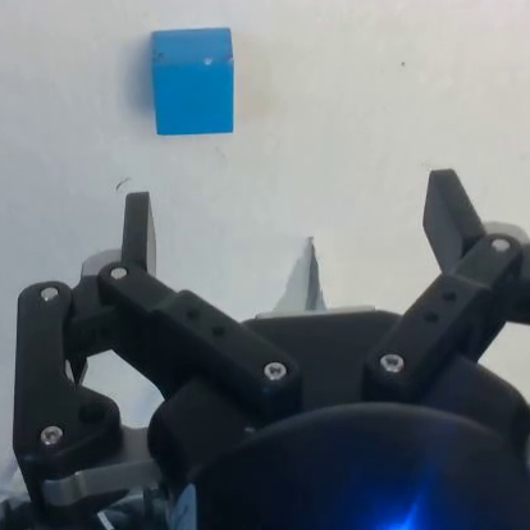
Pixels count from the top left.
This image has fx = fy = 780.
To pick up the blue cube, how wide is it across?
around 0.050 m

